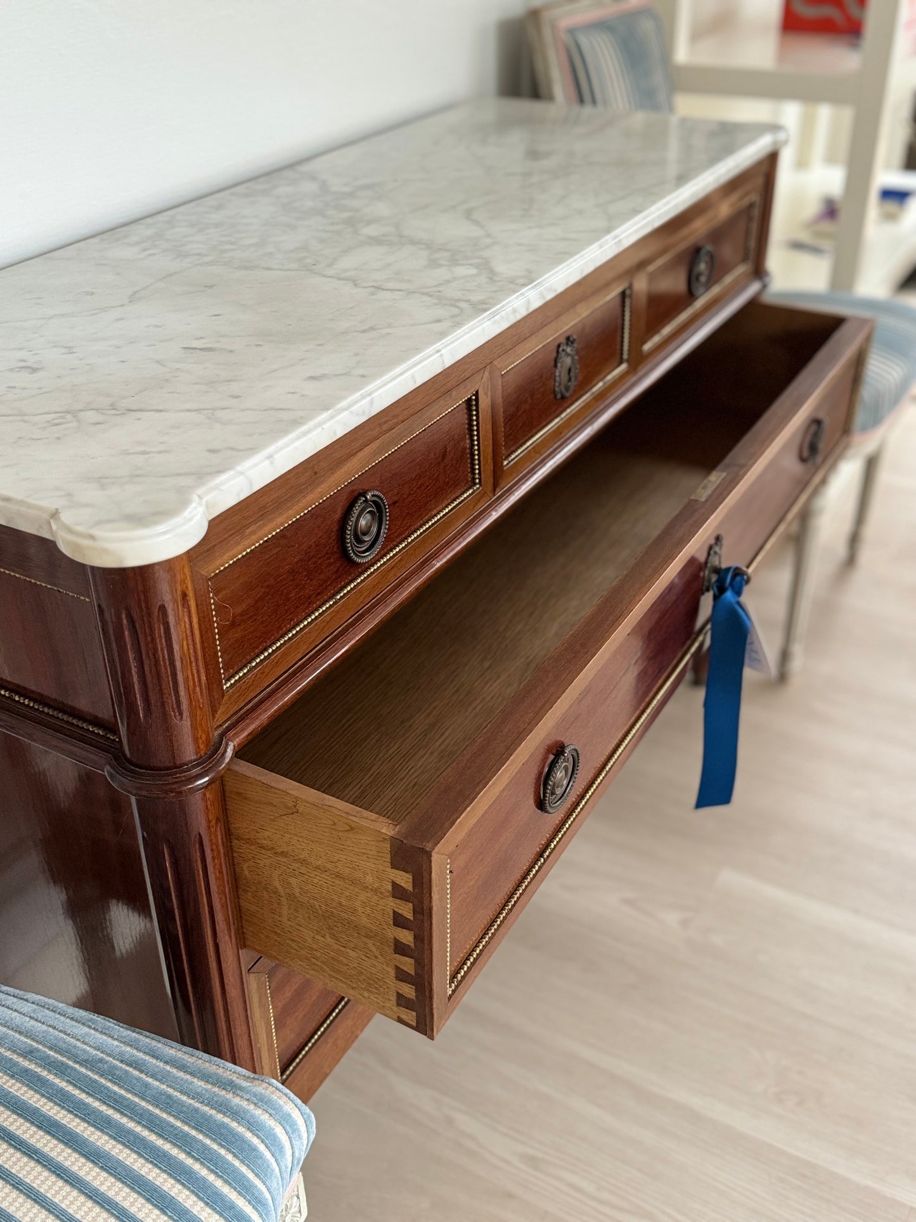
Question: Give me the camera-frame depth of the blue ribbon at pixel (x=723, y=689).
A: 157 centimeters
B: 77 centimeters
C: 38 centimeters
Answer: A

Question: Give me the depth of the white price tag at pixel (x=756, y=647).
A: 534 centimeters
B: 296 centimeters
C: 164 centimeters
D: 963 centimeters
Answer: C

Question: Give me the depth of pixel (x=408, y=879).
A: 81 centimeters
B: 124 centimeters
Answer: B

